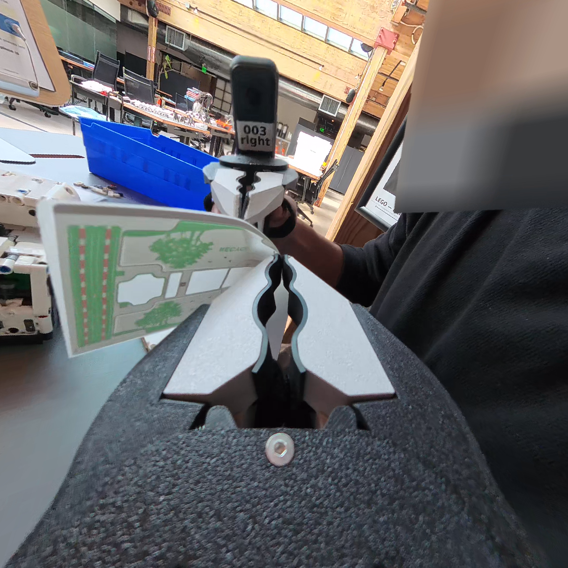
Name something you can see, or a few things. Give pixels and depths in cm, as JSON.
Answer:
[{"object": "white sticker sheet", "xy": [138, 276], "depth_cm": 9.0}, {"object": "blue bin", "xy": [138, 166], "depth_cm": 48.6}]

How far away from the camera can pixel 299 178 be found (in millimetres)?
3748

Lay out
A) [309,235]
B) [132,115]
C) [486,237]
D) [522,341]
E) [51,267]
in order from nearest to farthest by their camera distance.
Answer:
1. [51,267]
2. [522,341]
3. [486,237]
4. [309,235]
5. [132,115]

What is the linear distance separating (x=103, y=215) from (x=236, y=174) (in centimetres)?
16.3

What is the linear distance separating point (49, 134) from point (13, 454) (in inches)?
33.22

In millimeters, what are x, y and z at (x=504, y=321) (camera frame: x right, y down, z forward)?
(159, 27, 171)

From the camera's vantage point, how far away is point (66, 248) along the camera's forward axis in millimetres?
75

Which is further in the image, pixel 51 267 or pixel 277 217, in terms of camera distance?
pixel 277 217

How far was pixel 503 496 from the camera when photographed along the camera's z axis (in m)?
0.14

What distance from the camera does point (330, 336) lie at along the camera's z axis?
0.08m

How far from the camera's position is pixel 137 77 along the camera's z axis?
3318 mm

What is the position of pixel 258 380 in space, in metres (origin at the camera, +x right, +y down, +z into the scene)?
(-0.008, 0.028, 0.070)

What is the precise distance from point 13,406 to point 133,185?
48.5 centimetres

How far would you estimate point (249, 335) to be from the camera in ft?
0.27

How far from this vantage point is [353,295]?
409mm

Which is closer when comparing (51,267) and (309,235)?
(51,267)

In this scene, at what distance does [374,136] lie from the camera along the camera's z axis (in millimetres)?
806

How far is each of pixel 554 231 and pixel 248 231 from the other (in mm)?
211
